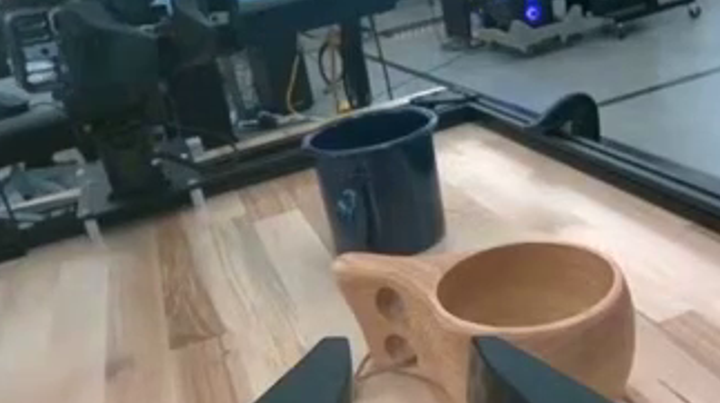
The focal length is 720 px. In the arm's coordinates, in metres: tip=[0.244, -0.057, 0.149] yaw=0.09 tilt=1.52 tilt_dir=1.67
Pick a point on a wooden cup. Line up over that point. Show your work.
Wooden cup: at (538, 292)
Where the gripper would land: below the image
Gap right in the image: about 0.071 m
Gap up in the image: about 0.234 m
Image right, in the arm's axes = (cos(yaw), sin(yaw)) = (cos(0.09), sin(0.09)) = (0.996, 0.090)
Image up, in the arm's axes = (-sin(yaw), cos(yaw)) = (-0.090, 0.996)
Move = gap right * image right + gap up * image up = 0.071 * (0.996, 0.090) + 0.234 * (-0.090, 0.996) = (0.050, 0.239) m
Target = tip + move = (0.244, -0.057) + (0.050, 0.239) = (0.294, 0.182) m
Length of the move = sqrt(0.050^2 + 0.239^2) = 0.244 m
Already lined up (within 0.02 m)? 0.244 >= 0.02, so no
